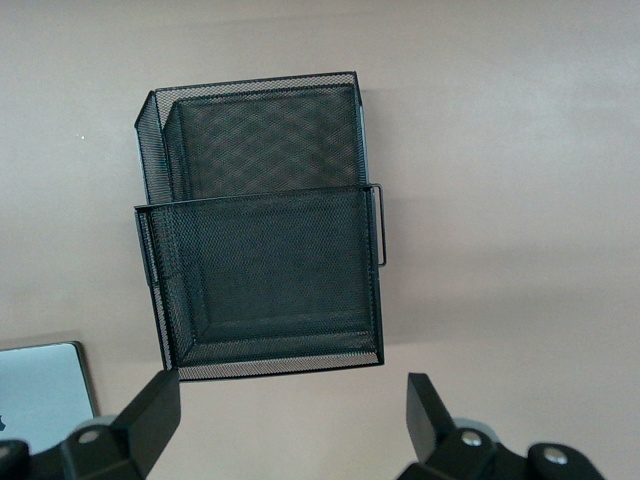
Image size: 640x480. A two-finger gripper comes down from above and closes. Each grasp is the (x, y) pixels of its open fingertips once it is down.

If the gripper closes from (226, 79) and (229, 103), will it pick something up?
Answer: Yes

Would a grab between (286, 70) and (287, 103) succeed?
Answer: No

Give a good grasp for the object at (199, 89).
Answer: [[226, 78], [229, 104]]

